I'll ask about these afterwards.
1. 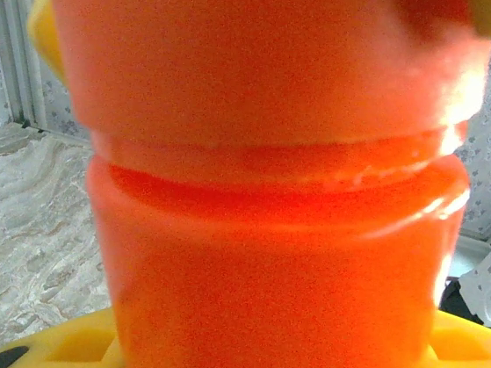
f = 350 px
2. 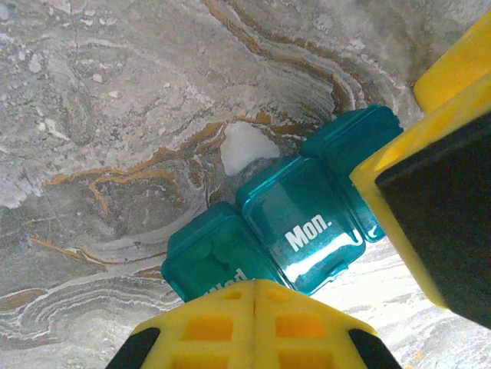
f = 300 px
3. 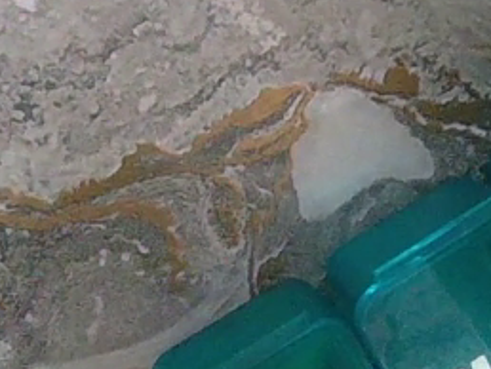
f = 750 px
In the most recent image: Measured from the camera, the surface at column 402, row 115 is 109mm away.
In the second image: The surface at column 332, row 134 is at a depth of 93mm.
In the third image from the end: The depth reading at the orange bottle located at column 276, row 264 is 45mm.
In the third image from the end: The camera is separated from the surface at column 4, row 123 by 653mm.
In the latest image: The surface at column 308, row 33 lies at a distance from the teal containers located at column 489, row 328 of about 47mm.
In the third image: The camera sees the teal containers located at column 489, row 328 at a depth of 91mm.
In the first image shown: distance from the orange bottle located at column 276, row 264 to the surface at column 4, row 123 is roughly 764mm
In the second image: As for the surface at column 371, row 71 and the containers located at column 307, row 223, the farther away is the surface at column 371, row 71.
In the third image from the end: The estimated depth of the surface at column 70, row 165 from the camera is 600mm.
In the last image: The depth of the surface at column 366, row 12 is 106mm.
